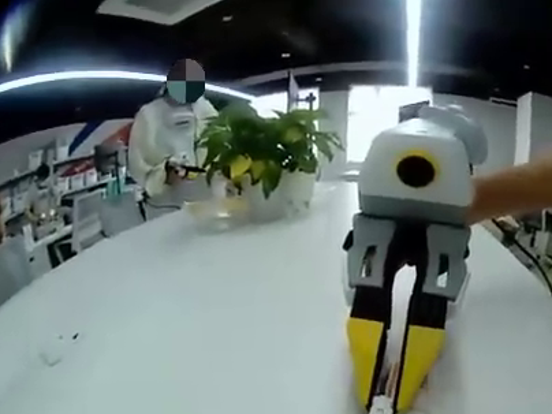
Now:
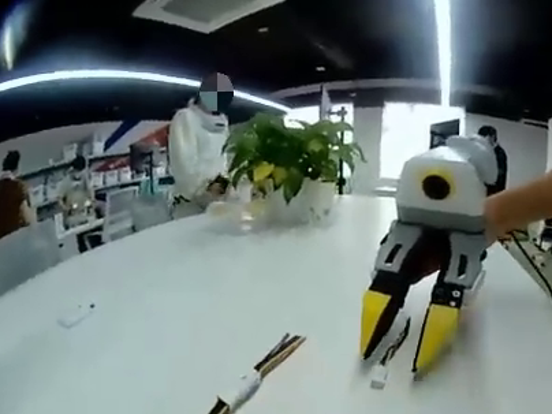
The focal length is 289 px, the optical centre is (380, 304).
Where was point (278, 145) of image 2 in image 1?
[253, 137]
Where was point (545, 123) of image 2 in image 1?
[514, 102]
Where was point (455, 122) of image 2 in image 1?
[424, 103]
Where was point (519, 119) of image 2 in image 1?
[488, 98]
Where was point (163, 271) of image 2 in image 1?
[144, 283]
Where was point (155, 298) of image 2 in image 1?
[141, 318]
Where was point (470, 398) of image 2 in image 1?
[499, 404]
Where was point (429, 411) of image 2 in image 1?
out of view
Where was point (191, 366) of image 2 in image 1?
[205, 403]
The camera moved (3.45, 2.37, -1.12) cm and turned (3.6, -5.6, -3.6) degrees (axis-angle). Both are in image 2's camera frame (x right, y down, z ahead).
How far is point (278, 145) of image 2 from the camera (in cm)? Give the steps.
Match in image 1: (253, 137)
Lens distortion: too large to triangulate
Estimated depth ≈ 59.4 cm
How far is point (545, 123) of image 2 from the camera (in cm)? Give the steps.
Match in image 1: (514, 102)
Lens distortion: too large to triangulate
Estimated depth ≈ 402.7 cm
